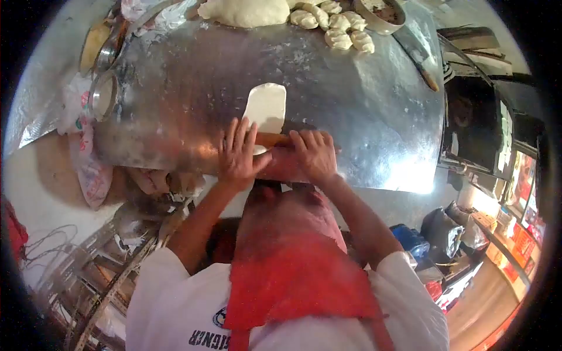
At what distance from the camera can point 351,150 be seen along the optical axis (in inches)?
18.33

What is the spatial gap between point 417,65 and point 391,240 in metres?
0.543

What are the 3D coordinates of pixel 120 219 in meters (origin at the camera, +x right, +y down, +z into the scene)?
(-0.884, 0.234, 0.706)

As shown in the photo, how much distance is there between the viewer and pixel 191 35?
360 mm

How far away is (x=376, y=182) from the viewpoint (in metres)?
0.490

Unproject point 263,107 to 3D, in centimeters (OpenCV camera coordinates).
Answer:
(-3.2, -17.7, 42.8)

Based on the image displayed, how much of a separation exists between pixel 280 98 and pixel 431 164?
0.561 m

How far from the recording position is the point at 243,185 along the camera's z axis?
41.1cm

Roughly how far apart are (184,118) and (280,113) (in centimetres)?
26.6

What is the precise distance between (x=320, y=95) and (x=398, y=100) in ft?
0.819

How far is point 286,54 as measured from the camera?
389mm

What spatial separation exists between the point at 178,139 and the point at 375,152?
567 mm

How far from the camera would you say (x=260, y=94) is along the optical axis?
418 millimetres

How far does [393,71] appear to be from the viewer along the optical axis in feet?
1.242

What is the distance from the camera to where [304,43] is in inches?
14.84

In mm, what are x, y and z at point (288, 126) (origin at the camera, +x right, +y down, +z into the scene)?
(32, -133, 448)

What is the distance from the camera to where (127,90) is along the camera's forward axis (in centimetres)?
39.5

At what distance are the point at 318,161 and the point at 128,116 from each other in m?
0.625
